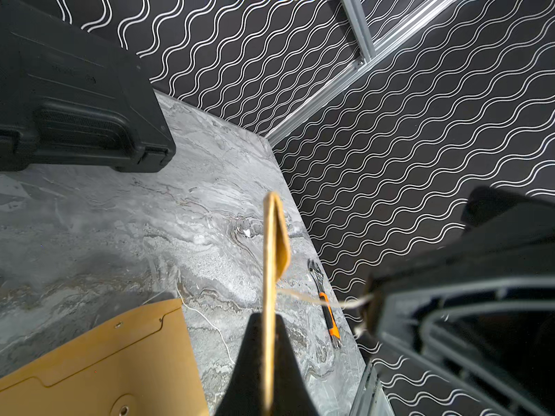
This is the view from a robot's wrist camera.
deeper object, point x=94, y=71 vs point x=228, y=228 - point x=228, y=228
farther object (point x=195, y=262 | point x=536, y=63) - point x=536, y=63
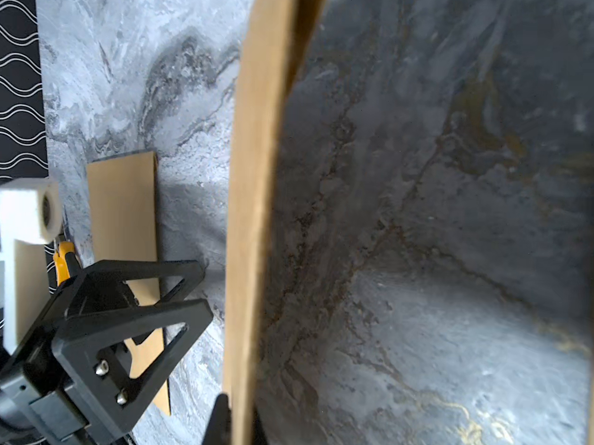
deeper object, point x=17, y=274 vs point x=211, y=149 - point x=211, y=149
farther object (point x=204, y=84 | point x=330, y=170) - point x=204, y=84
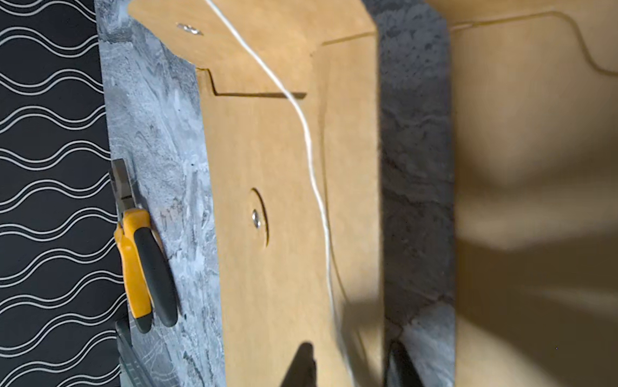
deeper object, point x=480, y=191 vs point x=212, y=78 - point x=212, y=78
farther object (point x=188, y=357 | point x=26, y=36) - point x=26, y=36
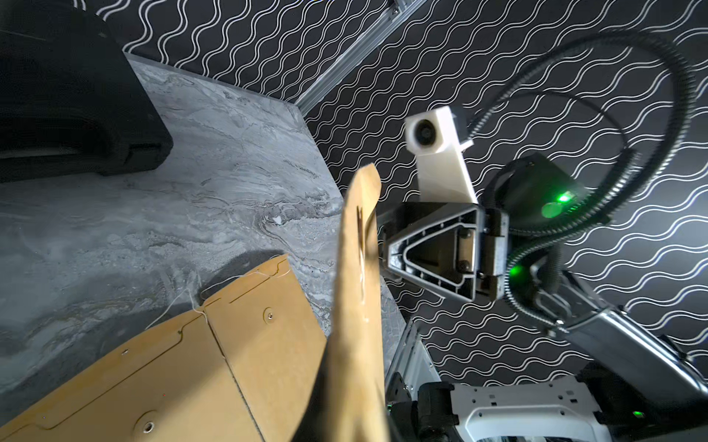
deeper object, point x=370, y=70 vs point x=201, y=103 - point x=370, y=70
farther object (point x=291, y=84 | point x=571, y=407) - point x=291, y=84
